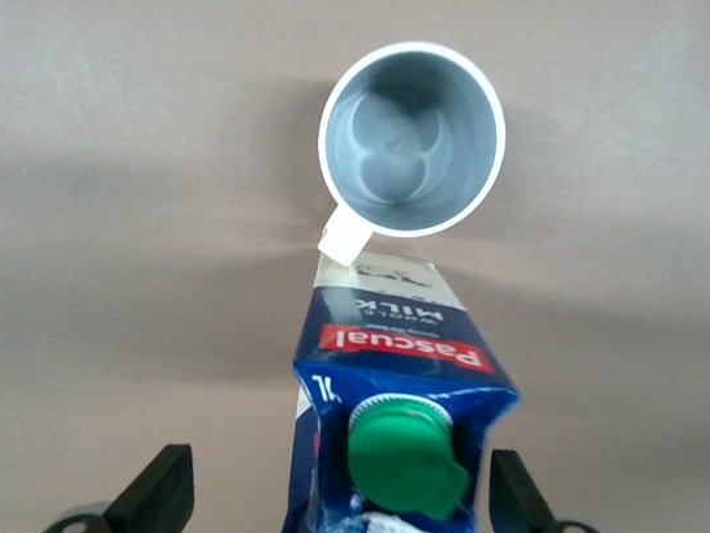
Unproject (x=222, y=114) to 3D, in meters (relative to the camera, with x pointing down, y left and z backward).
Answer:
(-0.091, 0.079, -0.309)

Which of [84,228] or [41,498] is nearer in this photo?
[84,228]

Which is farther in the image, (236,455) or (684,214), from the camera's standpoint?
(236,455)

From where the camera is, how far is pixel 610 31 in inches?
11.70

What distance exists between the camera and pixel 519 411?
35.0 cm

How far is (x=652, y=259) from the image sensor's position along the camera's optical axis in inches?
12.86

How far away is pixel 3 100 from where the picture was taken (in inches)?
12.12

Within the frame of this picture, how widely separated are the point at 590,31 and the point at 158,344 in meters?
0.34

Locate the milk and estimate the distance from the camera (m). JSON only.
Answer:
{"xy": [390, 456], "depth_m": 0.143}

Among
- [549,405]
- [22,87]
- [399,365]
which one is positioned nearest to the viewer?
[399,365]

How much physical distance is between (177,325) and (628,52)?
0.33 m

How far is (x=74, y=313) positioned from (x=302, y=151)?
185mm

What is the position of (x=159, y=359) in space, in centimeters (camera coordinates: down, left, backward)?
(6.3, 13.2, -34.3)

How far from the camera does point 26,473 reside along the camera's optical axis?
36.3 cm

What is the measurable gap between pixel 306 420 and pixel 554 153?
235 mm

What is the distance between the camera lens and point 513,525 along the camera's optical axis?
0.12 metres

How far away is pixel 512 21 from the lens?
0.974ft

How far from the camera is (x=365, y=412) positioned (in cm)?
14.5
